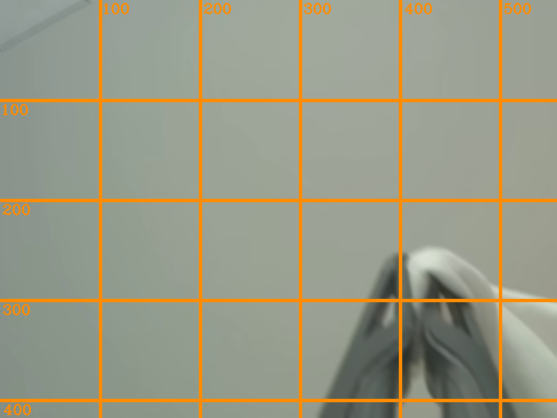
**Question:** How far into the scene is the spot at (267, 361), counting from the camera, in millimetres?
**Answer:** 404

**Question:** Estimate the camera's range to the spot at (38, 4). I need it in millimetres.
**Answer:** 507

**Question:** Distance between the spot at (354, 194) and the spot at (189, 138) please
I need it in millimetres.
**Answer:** 160

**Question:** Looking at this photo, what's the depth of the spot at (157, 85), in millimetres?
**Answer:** 456

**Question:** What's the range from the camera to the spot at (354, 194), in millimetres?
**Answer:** 383

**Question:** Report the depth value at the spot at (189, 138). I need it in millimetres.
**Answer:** 440

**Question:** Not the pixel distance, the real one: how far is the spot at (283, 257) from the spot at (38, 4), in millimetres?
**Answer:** 349

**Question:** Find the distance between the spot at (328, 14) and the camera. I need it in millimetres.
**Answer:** 403

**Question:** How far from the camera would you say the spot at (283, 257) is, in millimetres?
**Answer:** 403

